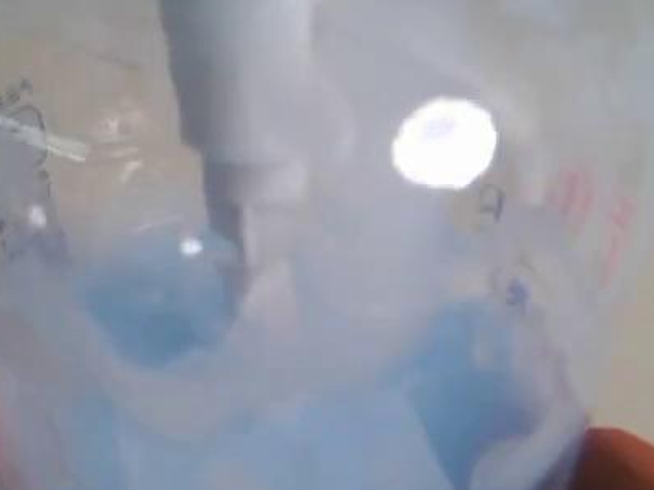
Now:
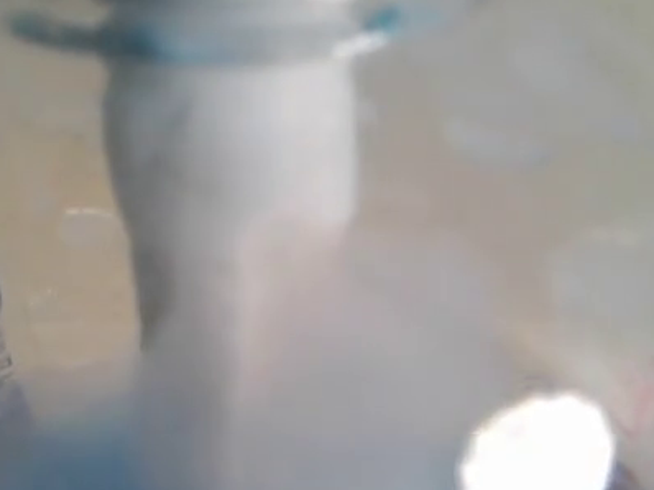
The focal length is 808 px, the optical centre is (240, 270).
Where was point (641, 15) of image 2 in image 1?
out of view
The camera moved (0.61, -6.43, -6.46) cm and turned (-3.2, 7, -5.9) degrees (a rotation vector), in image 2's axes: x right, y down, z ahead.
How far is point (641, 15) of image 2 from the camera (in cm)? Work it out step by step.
Same point in image 1: out of view, so can't triangulate
Estimated depth ≈ 32.2 cm
